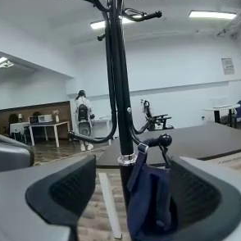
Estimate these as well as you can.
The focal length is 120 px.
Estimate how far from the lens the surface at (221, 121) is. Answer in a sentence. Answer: I'd say 9.7 ft.
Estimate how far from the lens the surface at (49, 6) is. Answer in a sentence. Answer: I'd say 6.1 ft.
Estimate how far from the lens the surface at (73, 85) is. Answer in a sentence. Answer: I'd say 13.3 ft.
